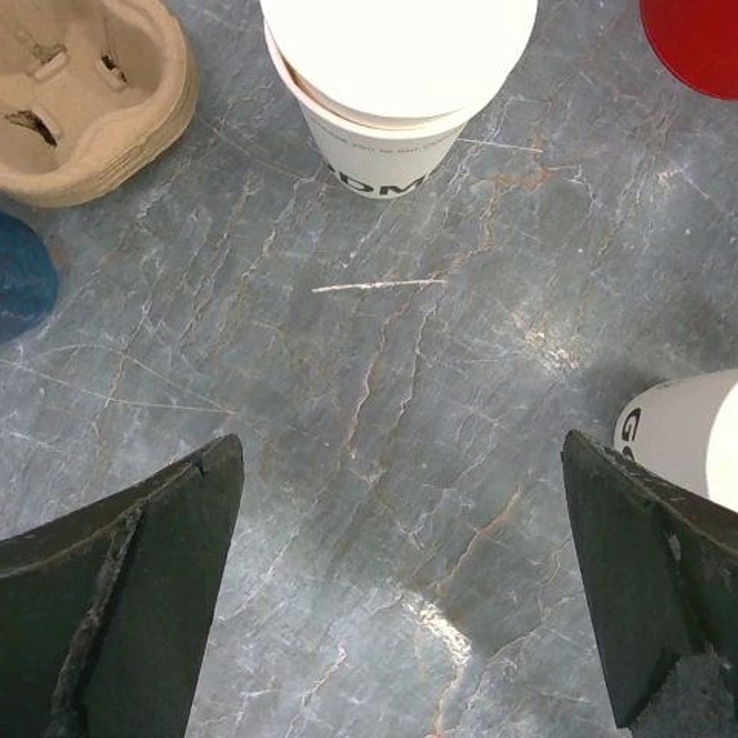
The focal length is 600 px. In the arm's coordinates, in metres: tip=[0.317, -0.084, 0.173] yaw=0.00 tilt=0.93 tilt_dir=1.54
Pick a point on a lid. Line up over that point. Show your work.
Lid: at (411, 57)
Spot straight below the gripper: (390, 424)
Error right in the image ≈ 0.004 m
Error up in the image ≈ 0.119 m
Image right, in the arm's axes = (cos(yaw), sin(yaw)) = (cos(0.00), sin(0.00)) = (1.000, 0.000)
Image up, in the arm's axes = (-sin(yaw), cos(yaw)) = (0.000, 1.000)
Move = error right × image right + error up × image up = 0.004 × (1.000, 0.000) + 0.119 × (0.000, 1.000) = (0.004, 0.119) m
New position = tip + move = (0.317, -0.084) + (0.004, 0.119) = (0.321, 0.035) m
Length of the move = √(0.004² + 0.119²) = 0.119 m
Already lined up (within 0.02 m)? 0.119 ≥ 0.02, so no
